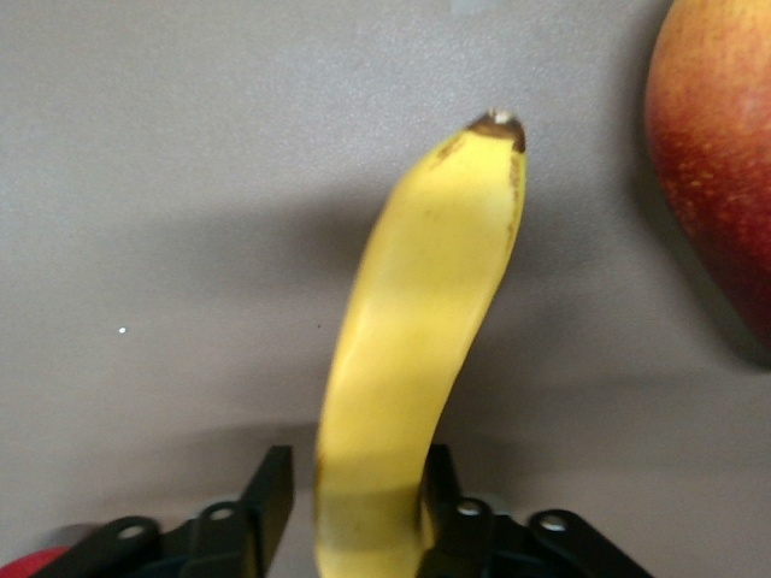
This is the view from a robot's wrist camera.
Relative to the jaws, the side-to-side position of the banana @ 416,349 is 2 cm right.
